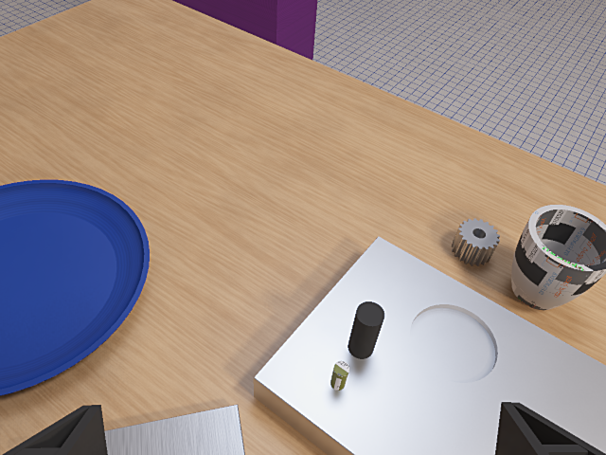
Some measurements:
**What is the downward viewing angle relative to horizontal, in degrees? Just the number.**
48

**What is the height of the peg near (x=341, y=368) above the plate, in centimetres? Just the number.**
1.7

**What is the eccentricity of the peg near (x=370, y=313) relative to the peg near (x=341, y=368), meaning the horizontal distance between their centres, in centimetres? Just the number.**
2.4

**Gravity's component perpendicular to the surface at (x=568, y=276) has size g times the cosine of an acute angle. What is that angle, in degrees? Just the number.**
88

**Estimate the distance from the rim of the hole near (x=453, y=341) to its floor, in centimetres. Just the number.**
0.4

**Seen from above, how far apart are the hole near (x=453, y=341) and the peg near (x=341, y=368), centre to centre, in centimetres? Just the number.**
6.9

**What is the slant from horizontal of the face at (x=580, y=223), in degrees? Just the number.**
89

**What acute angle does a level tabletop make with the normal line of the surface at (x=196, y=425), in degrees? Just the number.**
90

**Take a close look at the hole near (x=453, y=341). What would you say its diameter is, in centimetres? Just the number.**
4.8

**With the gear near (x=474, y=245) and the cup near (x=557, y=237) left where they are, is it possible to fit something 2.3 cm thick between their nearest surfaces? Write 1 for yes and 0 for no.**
0

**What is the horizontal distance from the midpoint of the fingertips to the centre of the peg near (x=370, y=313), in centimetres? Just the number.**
10.3

